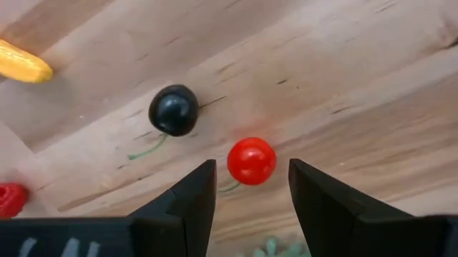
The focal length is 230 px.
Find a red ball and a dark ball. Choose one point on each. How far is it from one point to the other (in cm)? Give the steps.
Red ball: at (252, 157), depth ~ 11.6 cm
Dark ball: at (174, 107), depth ~ 10.8 cm
Difference across the image ~ 4.4 cm
Depth difference = 11.6 - 10.8 = 0.8 cm
Total distance = sqrt(difference across the image**2 + depth difference**2) = sqrt(4.4**2 + 0.8**2) = 4.5 cm
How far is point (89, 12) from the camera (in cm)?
11.1
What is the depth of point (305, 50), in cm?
10.9
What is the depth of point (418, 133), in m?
0.119
